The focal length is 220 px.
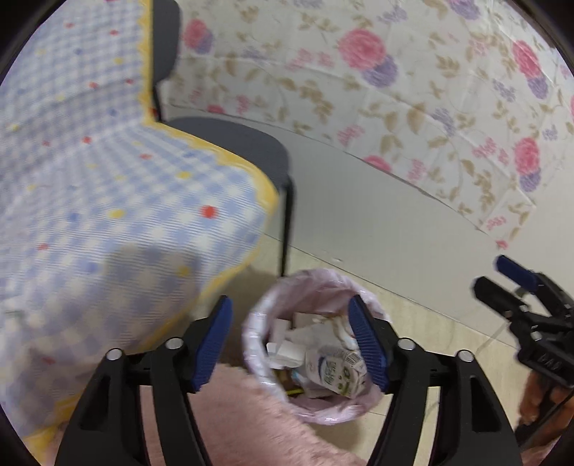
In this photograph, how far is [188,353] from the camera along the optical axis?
0.227ft

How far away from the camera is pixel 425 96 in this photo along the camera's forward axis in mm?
339

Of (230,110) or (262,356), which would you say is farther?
(230,110)

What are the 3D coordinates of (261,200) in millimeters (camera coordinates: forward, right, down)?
(241, -30, -48)

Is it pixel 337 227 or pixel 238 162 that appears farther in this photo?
pixel 337 227

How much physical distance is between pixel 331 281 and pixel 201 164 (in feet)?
0.996

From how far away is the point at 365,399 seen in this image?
268mm

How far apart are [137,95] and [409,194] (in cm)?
69.1

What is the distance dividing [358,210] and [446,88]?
42.6 centimetres

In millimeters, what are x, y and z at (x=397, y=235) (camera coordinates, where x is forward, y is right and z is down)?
(605, 325, -25)

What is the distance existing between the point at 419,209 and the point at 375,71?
37.5cm

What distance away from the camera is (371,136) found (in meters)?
0.460

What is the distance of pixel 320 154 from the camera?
547 mm

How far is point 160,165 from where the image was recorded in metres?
0.235

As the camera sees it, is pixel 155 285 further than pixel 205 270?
No

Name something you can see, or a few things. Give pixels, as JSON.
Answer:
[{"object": "white milk carton", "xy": [335, 371]}]

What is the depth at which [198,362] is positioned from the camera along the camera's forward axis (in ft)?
0.218

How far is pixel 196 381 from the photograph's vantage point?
6.0 centimetres
